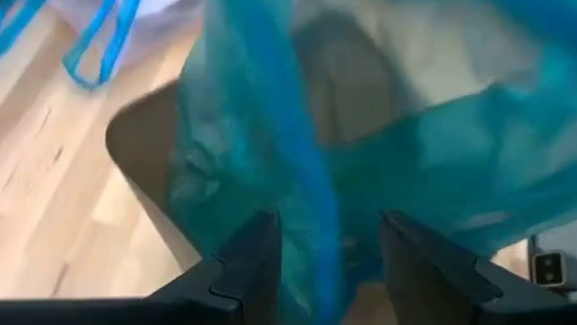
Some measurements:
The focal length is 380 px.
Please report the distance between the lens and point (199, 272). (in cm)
6.8 cm from the camera.
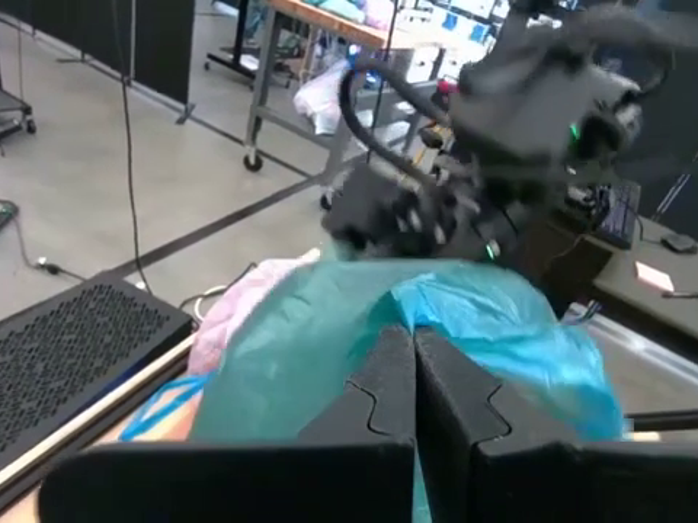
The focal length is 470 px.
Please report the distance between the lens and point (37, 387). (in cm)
82.0 cm from the camera.
